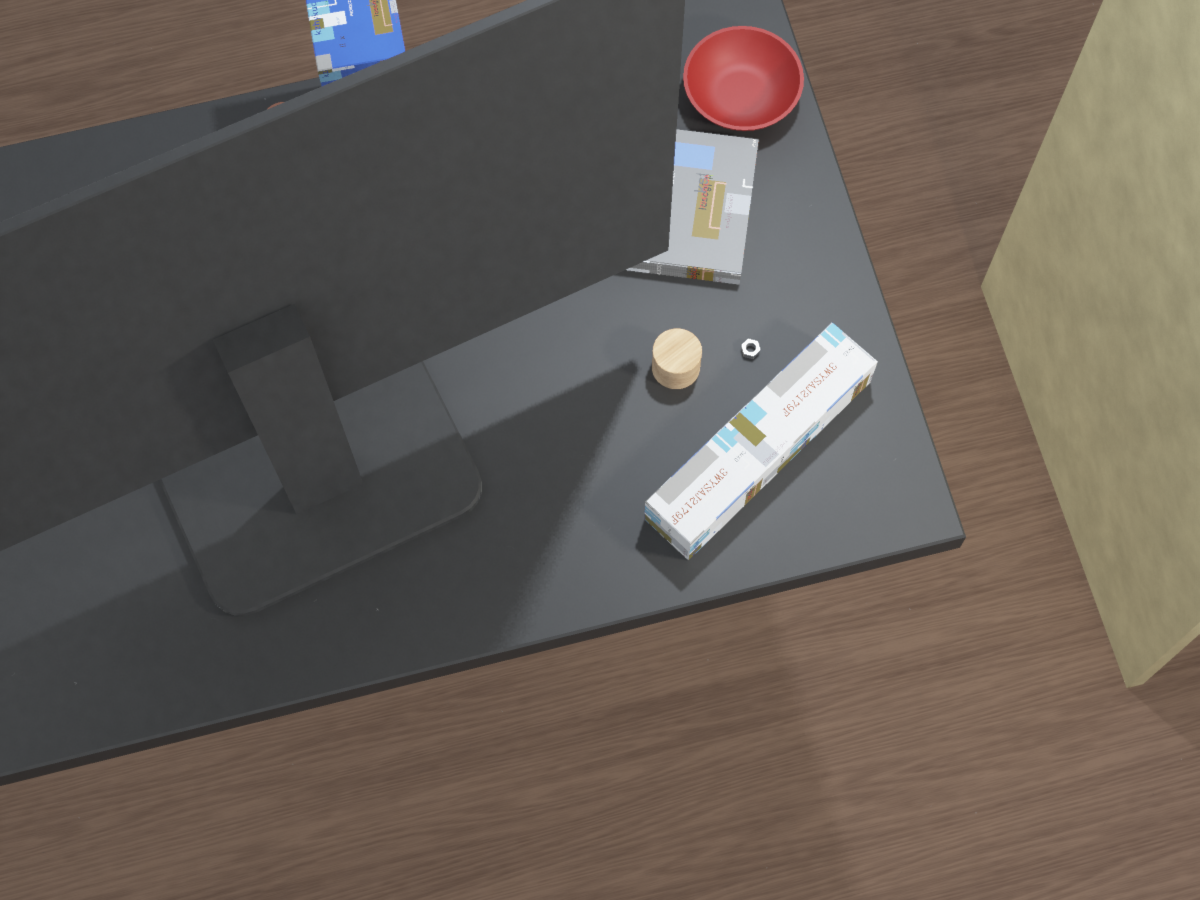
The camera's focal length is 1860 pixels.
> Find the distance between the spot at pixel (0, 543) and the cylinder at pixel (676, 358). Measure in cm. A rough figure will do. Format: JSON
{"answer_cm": 51}
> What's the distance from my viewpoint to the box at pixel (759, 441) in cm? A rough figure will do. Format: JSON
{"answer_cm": 138}
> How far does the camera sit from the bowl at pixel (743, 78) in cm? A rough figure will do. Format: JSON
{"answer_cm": 154}
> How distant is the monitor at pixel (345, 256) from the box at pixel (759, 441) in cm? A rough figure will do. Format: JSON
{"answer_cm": 38}
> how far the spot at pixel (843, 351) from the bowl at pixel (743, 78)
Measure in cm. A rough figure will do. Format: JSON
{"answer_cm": 27}
